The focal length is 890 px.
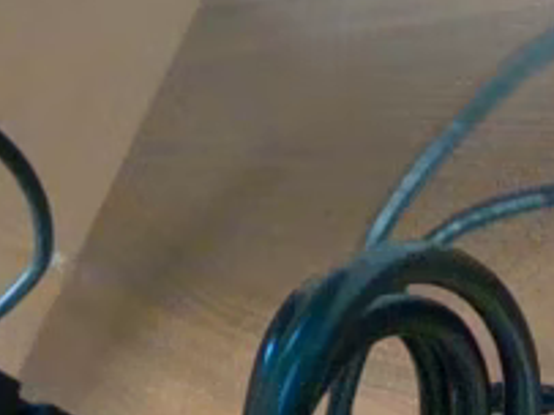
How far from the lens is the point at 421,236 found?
1.890 ft

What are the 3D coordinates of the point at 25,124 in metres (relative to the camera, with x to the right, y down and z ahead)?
(-0.285, -0.095, 1.004)

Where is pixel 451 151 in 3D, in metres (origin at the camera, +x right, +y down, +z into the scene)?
(0.116, -0.038, 0.588)

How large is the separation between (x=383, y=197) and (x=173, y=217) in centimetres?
31.4

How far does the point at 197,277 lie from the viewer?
0.791m

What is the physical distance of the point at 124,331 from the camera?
85.8 centimetres

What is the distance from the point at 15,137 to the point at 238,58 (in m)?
0.275

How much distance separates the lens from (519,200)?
51.8 cm

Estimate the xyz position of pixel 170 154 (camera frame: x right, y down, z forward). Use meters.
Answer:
(-0.115, -0.059, 0.963)

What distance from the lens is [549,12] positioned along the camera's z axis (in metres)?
0.574

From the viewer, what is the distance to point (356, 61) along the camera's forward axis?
742 mm

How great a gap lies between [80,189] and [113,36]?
18.6 centimetres

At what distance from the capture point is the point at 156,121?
1045mm

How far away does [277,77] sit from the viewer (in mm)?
846

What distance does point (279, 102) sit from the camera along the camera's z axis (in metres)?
0.818

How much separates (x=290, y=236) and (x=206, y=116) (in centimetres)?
27.9
